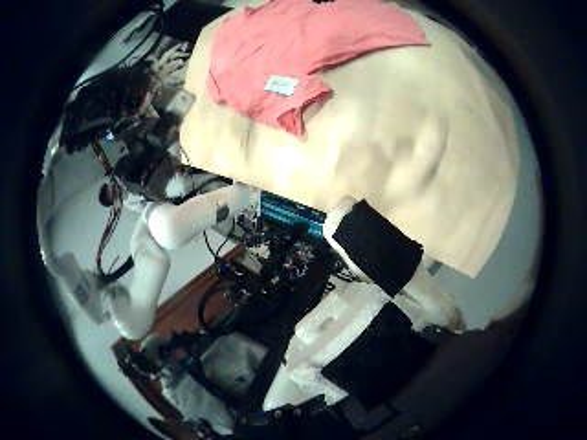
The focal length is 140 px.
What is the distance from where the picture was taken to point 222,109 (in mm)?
335

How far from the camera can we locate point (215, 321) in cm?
49.0

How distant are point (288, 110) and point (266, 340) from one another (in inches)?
30.36

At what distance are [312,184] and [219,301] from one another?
164.4 centimetres

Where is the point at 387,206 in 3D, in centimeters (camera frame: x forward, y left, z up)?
(25.2, -20.7, 2.1)

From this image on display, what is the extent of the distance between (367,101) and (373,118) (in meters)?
0.035

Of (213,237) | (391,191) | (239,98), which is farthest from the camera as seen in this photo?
(213,237)

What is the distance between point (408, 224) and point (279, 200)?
0.361 metres

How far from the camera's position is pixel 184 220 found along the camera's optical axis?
10.46 inches

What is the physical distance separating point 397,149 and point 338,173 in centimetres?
12.9

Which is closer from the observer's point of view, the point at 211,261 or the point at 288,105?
the point at 288,105

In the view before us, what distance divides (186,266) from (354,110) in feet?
6.406

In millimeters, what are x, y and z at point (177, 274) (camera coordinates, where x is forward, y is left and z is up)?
(1242, 1294, -666)

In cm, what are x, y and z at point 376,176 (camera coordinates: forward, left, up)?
(24.2, -17.5, 7.9)

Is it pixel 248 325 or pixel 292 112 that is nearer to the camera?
pixel 292 112

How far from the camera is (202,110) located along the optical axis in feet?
1.228

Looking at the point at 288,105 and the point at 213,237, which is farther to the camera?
the point at 213,237

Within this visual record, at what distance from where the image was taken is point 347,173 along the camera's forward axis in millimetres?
269

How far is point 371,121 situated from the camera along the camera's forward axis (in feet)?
0.668

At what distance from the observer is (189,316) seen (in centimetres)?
100.2

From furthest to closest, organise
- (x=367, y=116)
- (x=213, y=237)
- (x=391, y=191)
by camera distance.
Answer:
1. (x=213, y=237)
2. (x=391, y=191)
3. (x=367, y=116)

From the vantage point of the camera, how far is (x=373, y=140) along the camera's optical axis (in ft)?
0.712

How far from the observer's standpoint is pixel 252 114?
0.964 ft
